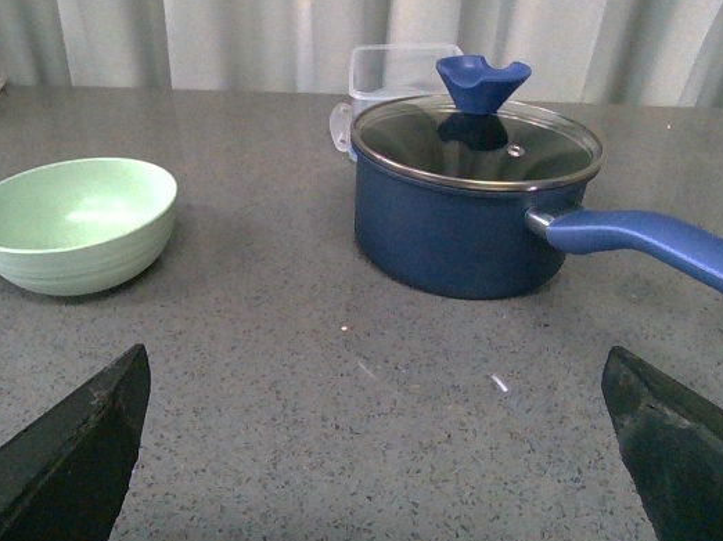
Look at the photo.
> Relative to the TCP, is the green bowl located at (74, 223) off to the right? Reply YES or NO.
NO
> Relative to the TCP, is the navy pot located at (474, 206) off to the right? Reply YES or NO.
YES
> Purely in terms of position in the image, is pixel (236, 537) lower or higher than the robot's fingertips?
lower
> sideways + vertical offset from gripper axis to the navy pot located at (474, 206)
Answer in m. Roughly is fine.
0.08m to the right and 0.08m down
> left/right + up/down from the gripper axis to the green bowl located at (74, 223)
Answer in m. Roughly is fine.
0.20m to the left and 0.13m down
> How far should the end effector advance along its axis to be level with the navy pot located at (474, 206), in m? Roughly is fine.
roughly 0.22m
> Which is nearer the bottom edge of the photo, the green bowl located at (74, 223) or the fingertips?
the fingertips
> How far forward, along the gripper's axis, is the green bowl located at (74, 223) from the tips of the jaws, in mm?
roughly 296mm
